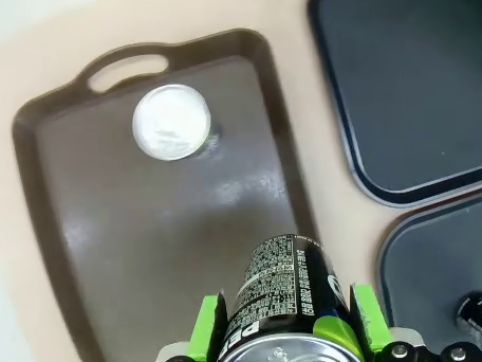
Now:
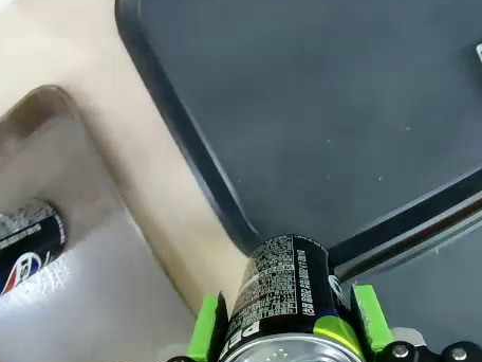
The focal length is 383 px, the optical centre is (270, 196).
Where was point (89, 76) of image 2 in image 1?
[270, 37]
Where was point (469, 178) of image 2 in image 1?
out of view
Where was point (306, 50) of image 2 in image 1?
[413, 65]
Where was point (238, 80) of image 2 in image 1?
[372, 71]
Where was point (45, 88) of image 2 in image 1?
[246, 31]
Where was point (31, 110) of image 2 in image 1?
[221, 43]
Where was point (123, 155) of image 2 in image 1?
[283, 96]
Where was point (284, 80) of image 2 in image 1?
[399, 79]
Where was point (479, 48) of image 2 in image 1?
out of view
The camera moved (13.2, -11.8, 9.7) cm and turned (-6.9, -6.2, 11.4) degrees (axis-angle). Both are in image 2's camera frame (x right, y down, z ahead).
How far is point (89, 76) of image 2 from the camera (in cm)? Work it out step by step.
Same point in image 1: (270, 37)
Lens distortion: too large to triangulate
Depth ≈ 24.6 cm
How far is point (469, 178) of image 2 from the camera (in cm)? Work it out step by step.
Same point in image 1: out of view, so can't triangulate
Depth ≈ 25.0 cm
